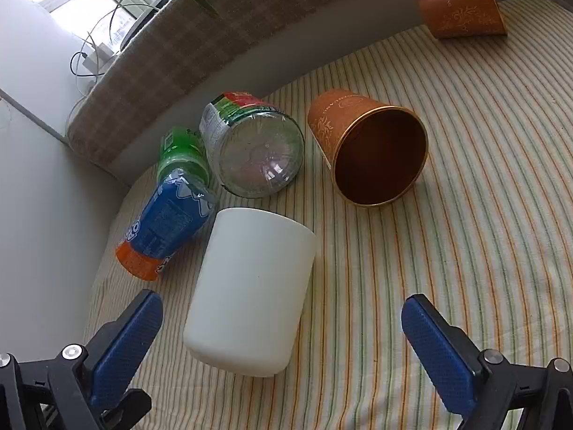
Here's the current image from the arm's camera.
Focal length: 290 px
**Question:** What's the grasp width for the white cup in millimeters? Number only.
**Answer:** 68

**Question:** Looking at this photo, what's the depth of the white cup in millimeters? Number only.
**Answer:** 160

